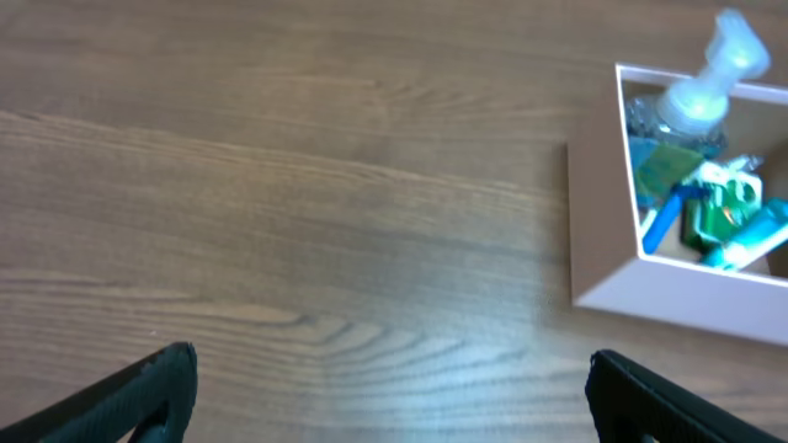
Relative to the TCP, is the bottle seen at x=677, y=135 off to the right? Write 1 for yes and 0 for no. 1
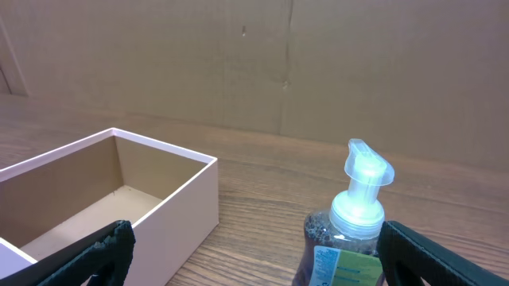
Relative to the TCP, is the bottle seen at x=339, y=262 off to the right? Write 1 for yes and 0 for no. 1
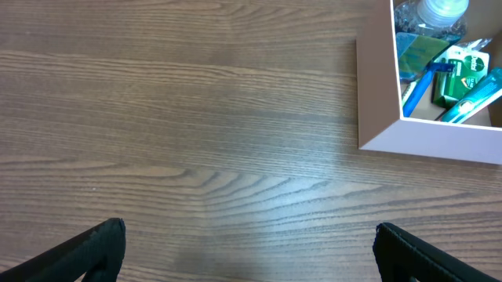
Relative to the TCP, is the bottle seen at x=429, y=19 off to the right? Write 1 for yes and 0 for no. 1
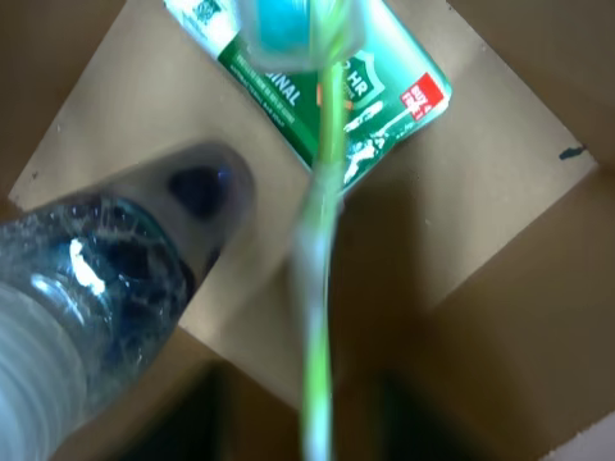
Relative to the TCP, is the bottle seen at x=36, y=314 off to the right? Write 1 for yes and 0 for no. 0
